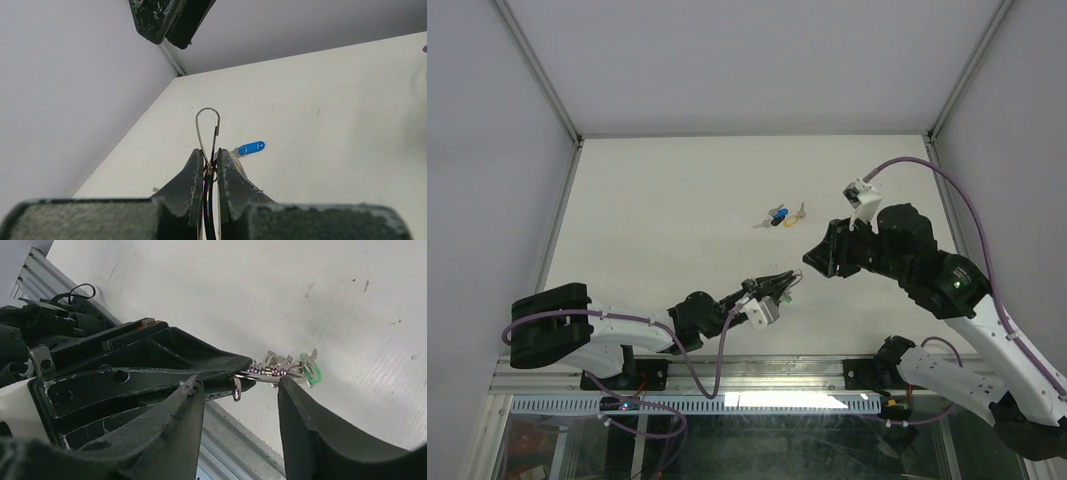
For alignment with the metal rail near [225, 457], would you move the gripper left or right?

left

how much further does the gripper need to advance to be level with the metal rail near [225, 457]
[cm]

approximately 9 centimeters

